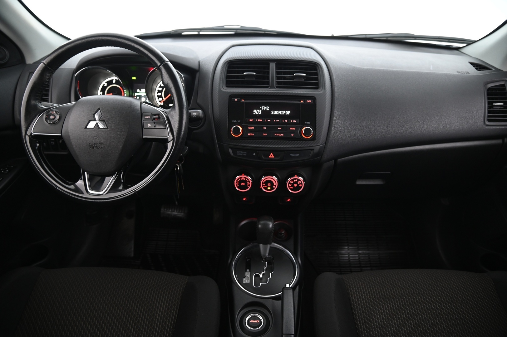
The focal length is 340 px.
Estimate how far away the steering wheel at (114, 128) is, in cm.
75.2
